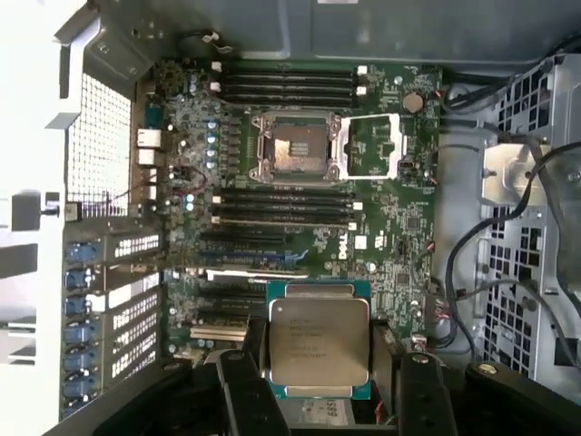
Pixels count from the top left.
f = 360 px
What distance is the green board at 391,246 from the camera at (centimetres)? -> 37.7 cm.
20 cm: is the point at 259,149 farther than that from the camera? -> Yep.
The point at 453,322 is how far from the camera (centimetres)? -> 36.6 cm.
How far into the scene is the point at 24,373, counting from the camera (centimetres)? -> 42.5 cm.
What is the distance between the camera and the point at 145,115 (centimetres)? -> 36.9 cm.
